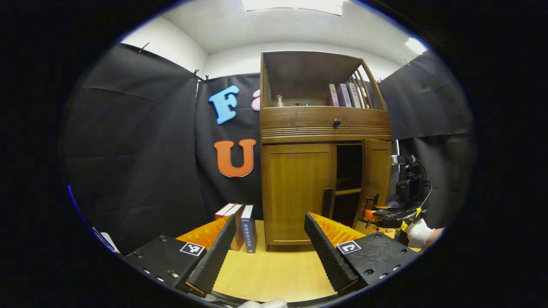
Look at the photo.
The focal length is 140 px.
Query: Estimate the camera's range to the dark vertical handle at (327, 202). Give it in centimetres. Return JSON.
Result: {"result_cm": 47.0}
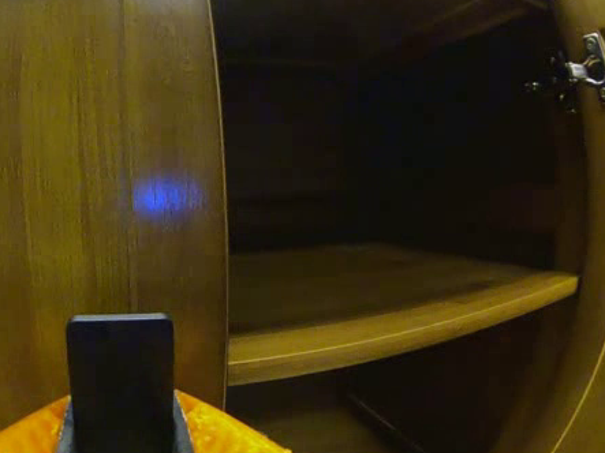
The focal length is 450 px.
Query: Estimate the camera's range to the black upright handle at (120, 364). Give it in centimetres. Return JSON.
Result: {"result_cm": 12.0}
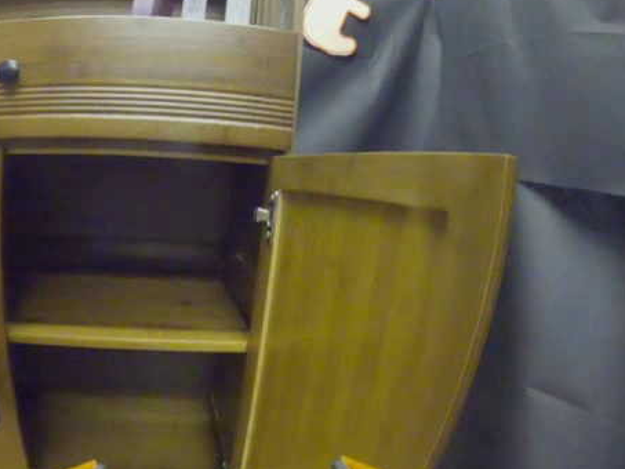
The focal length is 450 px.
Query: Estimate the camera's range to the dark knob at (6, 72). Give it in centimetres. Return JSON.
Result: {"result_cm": 32.3}
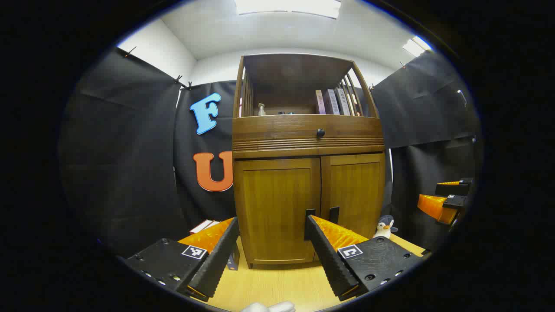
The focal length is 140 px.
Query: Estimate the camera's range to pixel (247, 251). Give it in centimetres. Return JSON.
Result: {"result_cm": 43.6}
